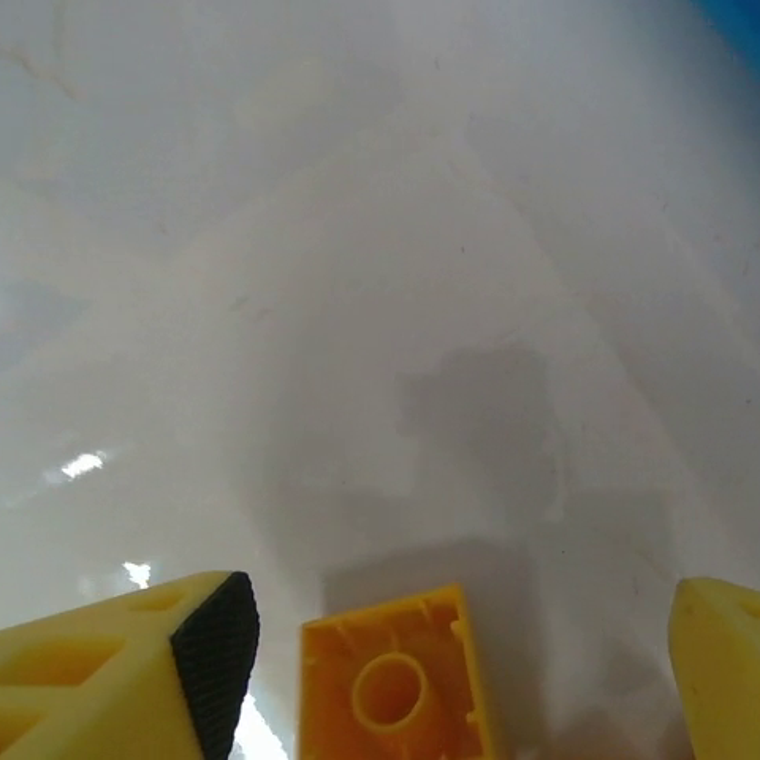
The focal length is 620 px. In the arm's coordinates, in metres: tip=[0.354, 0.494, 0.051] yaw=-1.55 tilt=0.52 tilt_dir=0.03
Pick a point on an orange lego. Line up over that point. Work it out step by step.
Orange lego: at (393, 680)
Spot straight below the gripper: (460, 555)
Offset right in the image ≈ -0.012 m
Offset up in the image ≈ -0.020 m
Image right, in the arm's axes = (cos(yaw), sin(yaw)) = (cos(-1.55), sin(-1.55)) = (0.021, -1.000)
Image up, in the arm's axes = (-sin(yaw), cos(yaw)) = (1.000, 0.021)
Move = offset right × image right + offset up × image up = -0.012 × (0.021, -1.000) + (-0.020) × (1.000, 0.021) = (-0.020, 0.012) m
New position = tip + move = (0.354, 0.494) + (-0.020, 0.012) = (0.334, 0.506) m
Length of the move = √((-0.020)² + 0.012²) = 0.023 m
Lined up already (within 0.02 m)? 0.023 ≥ 0.02, so no
